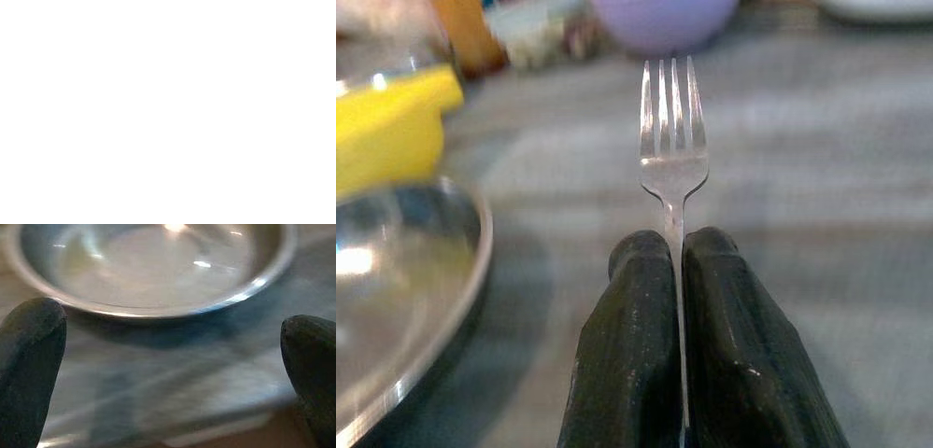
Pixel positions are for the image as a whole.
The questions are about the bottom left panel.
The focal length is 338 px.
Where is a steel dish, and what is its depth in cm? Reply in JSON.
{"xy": [150, 239], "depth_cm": 22.2}
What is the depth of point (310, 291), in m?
0.188
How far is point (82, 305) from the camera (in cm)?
14.7
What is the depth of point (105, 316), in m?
0.153
